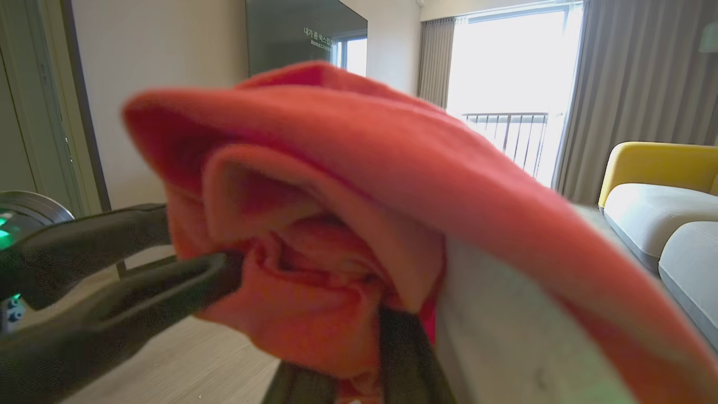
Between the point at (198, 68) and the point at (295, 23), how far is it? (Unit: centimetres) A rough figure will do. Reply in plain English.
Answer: The distance of the point at (295, 23) from the point at (198, 68) is about 68 cm.
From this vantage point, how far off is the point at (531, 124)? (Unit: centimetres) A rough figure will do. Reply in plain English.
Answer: From the lens, the point at (531, 124) is about 320 cm away.
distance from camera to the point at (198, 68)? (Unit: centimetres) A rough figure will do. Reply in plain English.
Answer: From the lens, the point at (198, 68) is about 139 cm away.
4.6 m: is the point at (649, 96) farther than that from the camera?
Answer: nope
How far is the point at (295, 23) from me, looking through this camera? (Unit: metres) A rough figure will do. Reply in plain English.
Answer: The point at (295, 23) has a depth from the camera of 1.71 m.
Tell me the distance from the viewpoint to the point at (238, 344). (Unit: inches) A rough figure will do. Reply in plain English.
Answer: The point at (238, 344) is at a depth of 34 in.
